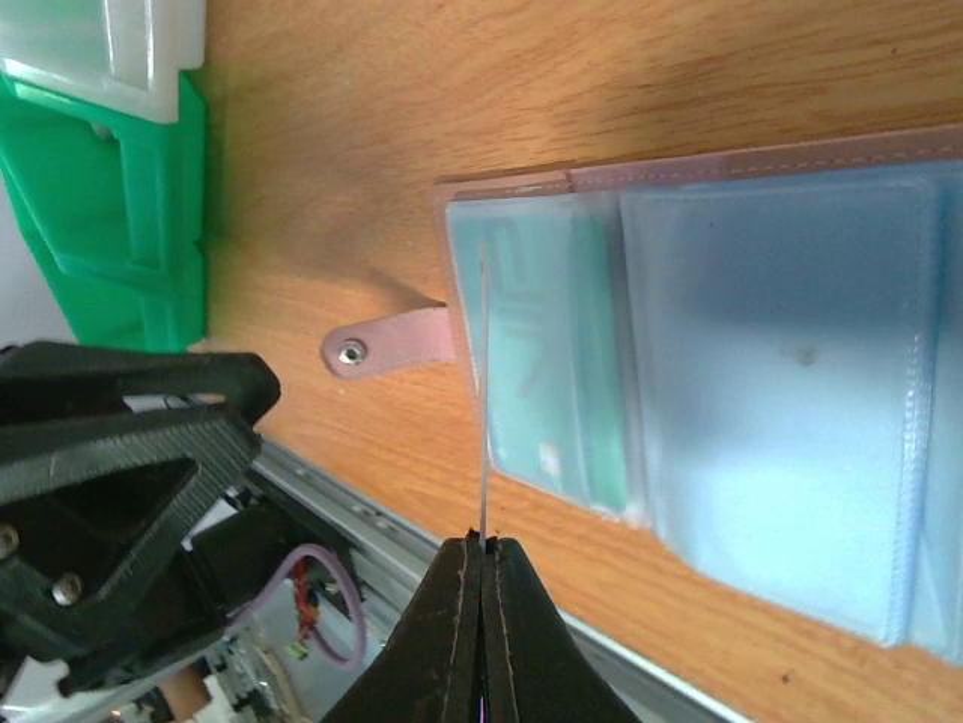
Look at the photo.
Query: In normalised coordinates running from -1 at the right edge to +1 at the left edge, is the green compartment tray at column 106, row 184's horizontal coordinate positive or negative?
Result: positive
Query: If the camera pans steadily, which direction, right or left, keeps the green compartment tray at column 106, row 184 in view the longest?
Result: left
